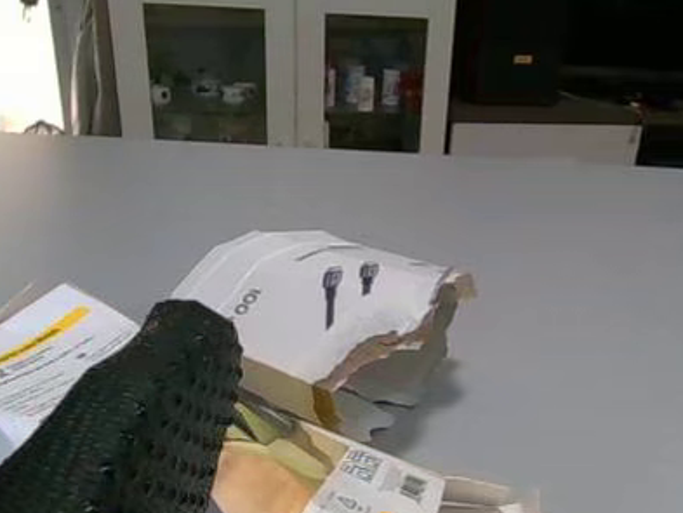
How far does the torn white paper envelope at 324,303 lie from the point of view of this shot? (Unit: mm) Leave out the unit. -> 273
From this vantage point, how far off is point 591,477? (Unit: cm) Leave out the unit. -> 25.6
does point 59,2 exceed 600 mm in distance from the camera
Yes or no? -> Yes
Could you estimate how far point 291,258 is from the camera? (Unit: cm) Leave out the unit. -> 30.7
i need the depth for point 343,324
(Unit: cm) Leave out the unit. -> 26.2
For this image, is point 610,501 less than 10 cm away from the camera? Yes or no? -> No
